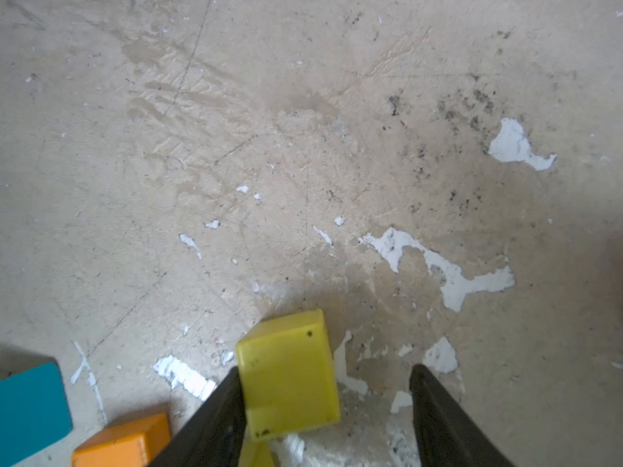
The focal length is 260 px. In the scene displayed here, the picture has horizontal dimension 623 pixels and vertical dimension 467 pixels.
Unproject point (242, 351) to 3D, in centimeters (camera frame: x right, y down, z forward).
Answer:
(-2.2, 3.6, 8.7)

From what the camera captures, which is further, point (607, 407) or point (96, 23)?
point (96, 23)

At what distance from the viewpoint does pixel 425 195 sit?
0.388 feet

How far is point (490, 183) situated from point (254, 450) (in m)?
0.148

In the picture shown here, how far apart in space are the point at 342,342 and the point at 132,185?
0.381 feet

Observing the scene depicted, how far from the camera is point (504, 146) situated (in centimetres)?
11.9

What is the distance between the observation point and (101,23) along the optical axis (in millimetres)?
134

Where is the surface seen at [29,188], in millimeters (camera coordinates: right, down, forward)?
(-128, -19, 128)

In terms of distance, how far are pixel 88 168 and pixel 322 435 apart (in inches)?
6.02

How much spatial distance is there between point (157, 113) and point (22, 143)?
0.063m

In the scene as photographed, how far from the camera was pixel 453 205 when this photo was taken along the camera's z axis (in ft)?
0.385

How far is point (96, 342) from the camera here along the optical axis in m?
0.120

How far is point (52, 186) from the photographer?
12.7 centimetres

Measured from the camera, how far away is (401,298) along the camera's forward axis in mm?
115

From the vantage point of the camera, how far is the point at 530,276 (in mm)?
113

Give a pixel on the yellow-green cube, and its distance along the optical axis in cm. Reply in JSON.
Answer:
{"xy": [288, 376], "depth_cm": 8.5}
